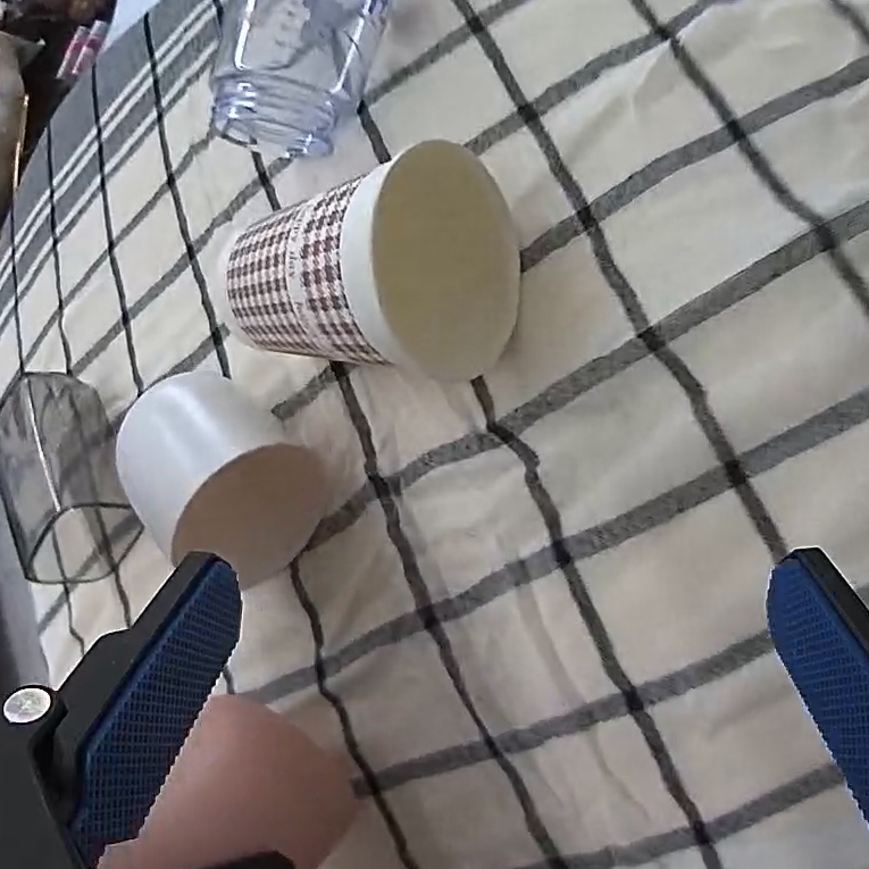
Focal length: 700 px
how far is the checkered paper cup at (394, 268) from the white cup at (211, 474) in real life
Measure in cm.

around 8.8 centimeters

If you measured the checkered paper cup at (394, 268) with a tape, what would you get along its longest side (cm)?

around 9.3 centimeters

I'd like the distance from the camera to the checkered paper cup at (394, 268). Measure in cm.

around 18.5 centimeters

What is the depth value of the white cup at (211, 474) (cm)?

around 20.4 centimeters

